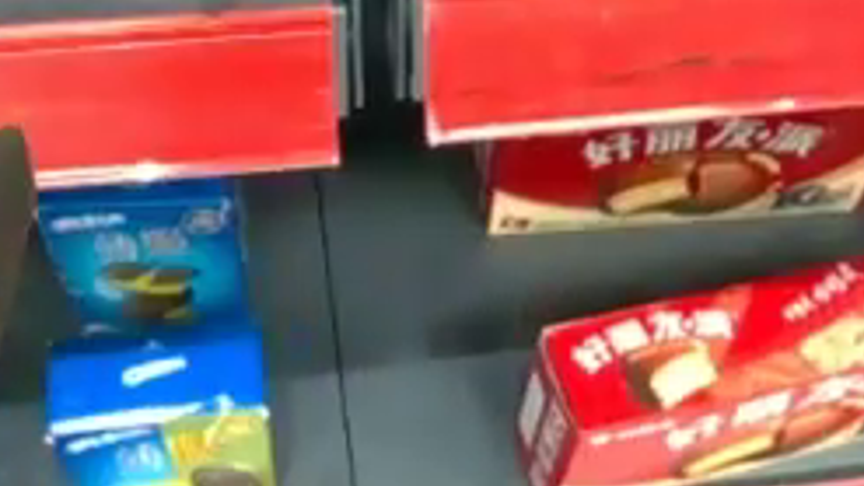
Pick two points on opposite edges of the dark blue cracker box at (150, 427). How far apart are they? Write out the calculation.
True span: about 10.0 cm
Edges: (50, 439), (265, 415)
Span in pixels = sqrt((265 - 50)^2 + (439 - 415)^2) = 216 px
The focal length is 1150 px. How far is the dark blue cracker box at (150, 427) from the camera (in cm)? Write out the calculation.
Depth = focal length * true span / span in pixels = 1150 * 10.0 / 216 = 53.2 cm
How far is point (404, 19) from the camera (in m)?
0.278
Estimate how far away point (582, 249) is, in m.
0.742
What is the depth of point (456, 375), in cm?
69.5
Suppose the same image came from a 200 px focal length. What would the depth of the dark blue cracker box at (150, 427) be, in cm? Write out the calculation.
Depth = focal length * true span / span in pixels = 200 * 10.0 / 216 = 9.3 cm
